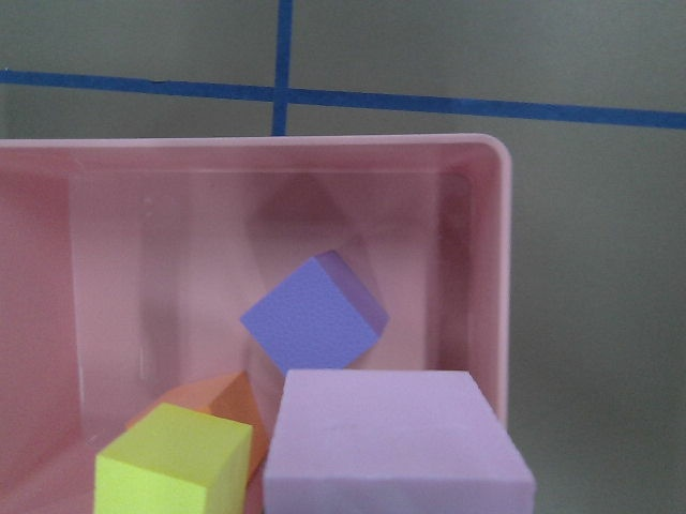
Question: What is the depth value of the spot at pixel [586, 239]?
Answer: 31.5cm

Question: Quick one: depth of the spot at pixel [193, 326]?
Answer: 36.9cm

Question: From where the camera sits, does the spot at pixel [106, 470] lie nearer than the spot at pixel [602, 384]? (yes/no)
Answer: yes

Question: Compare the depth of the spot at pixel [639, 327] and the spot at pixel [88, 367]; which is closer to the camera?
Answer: the spot at pixel [639, 327]

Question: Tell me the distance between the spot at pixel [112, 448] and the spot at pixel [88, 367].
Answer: 15.1cm

